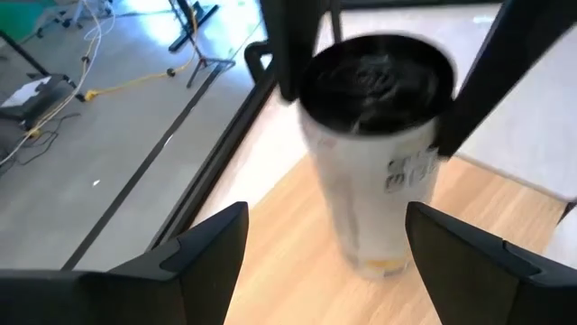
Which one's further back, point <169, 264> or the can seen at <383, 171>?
The can seen at <383, 171>.
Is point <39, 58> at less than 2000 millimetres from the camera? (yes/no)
No.
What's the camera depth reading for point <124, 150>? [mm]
Approx. 1845 millimetres.
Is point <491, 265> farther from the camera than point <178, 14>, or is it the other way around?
Point <178, 14>.
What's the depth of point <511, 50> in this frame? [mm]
Approx. 70 millimetres.
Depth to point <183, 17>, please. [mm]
Approx. 2436 millimetres.
